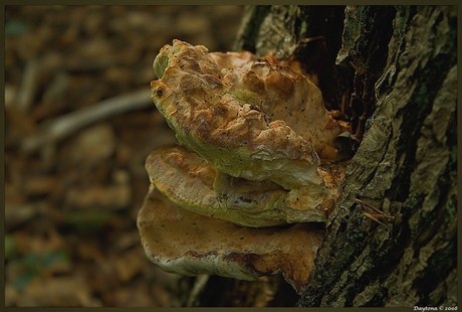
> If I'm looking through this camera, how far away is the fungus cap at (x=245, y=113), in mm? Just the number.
453
